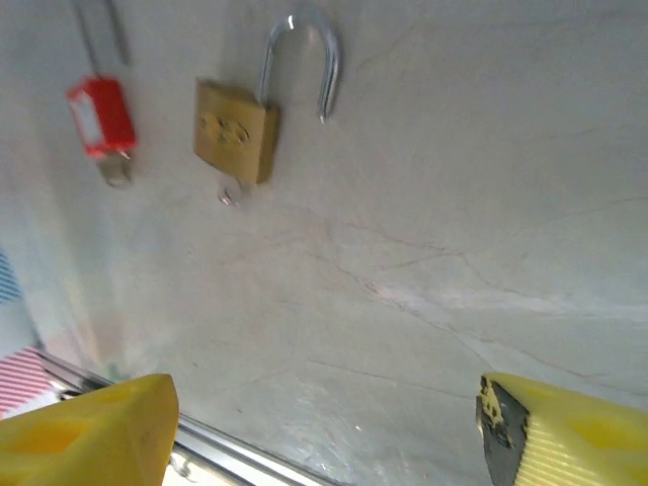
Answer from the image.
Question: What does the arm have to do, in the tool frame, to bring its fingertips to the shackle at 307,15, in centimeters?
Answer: left: 0.7 / up: 8.5 / forward: 12.3

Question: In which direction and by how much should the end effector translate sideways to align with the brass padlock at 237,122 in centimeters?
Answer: left: 4.1

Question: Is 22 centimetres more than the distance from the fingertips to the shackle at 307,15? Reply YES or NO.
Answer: YES.

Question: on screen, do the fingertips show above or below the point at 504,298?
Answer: Below.

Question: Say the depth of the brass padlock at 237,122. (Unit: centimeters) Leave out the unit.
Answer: 18.9

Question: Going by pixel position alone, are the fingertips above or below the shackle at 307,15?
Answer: Below.

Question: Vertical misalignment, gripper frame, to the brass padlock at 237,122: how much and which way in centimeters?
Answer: up: 4.1

